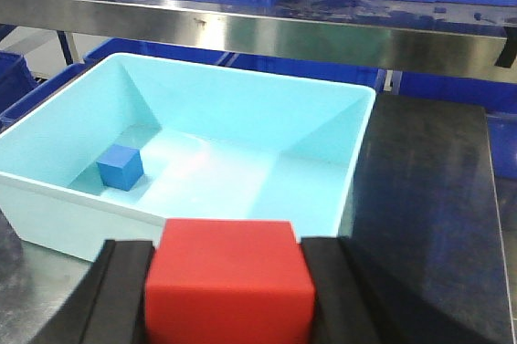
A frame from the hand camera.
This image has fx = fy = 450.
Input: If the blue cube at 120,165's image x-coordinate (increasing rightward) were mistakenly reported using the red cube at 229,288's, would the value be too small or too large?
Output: too large
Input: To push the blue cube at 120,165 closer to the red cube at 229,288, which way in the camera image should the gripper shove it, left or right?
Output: right
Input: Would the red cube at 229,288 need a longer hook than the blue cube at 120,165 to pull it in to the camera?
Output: no
